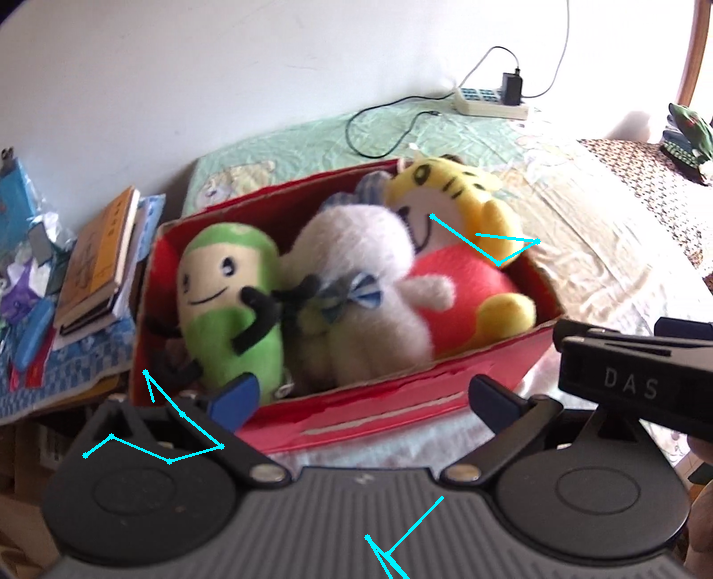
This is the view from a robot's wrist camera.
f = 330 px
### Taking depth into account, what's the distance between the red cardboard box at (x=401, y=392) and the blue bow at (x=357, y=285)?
Roughly 7 centimetres

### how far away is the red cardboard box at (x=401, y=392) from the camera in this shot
Roughly 19 centimetres

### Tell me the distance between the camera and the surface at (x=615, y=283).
Roughly 34 centimetres

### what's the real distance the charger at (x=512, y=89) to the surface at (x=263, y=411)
Roughly 69 centimetres

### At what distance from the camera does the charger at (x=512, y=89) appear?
Roughly 53 centimetres

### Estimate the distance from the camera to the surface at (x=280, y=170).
Roughly 53 centimetres

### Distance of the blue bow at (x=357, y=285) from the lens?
Roughly 20 centimetres

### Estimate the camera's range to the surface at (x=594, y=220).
Roughly 40 centimetres

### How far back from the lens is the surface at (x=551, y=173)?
Roughly 47 centimetres

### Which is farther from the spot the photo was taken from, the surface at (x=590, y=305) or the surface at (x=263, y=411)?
The surface at (x=590, y=305)

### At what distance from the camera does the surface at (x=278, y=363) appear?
Roughly 19 centimetres

